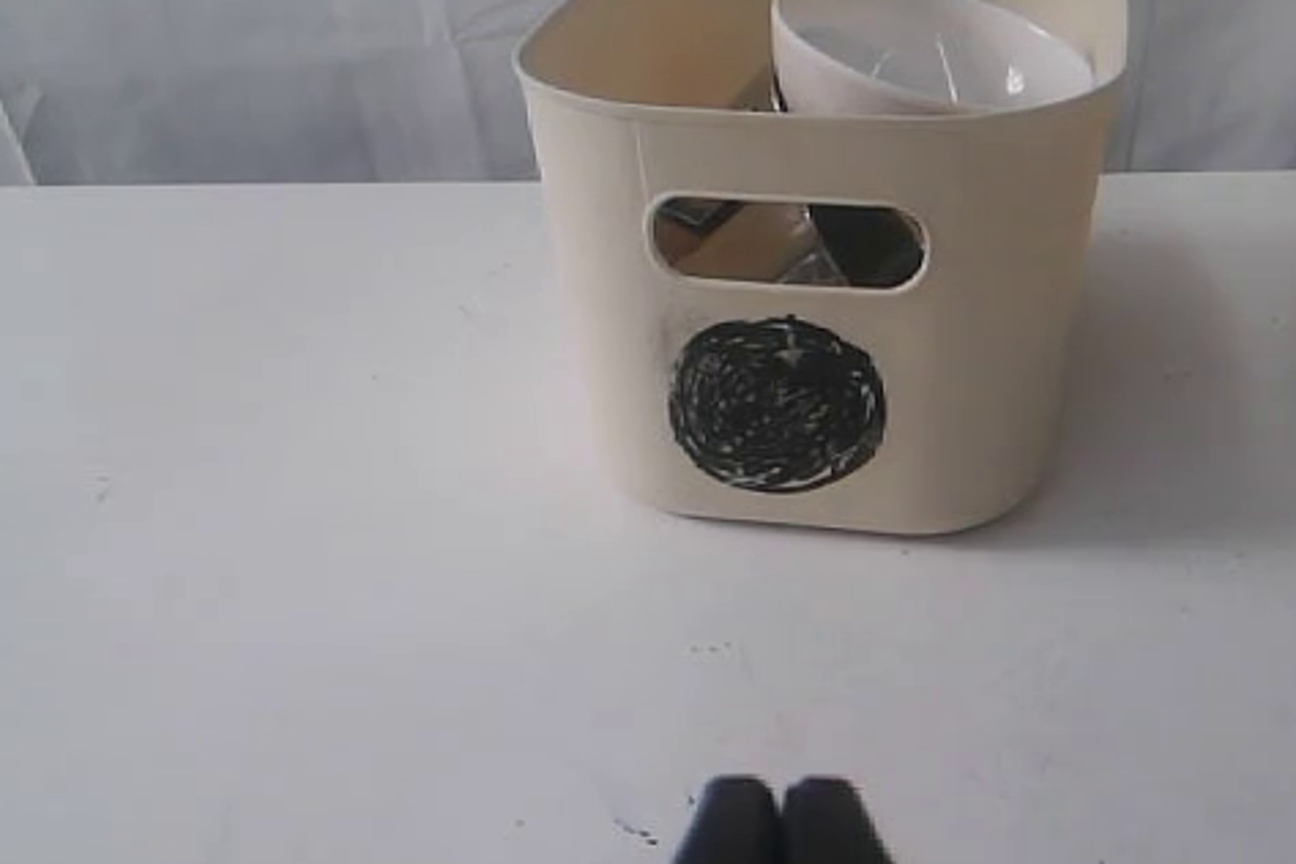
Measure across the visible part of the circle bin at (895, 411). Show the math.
Physical size ≈ 15.5 cm
Edges: (553, 226), (1089, 226)
Size in the image = 1089 − 553 = 536 px
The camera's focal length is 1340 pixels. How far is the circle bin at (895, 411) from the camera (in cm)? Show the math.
Depth = focal length × physical size / size in the image = 1340 × 15.5 / 536 = 38.8 cm
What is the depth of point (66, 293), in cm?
61.3
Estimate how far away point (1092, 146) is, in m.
0.370
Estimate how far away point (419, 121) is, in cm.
74.9
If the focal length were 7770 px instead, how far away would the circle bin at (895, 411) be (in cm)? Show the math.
Depth = focal length × physical size / size in the image = 7770 × 15.5 / 536 = 224.7 cm
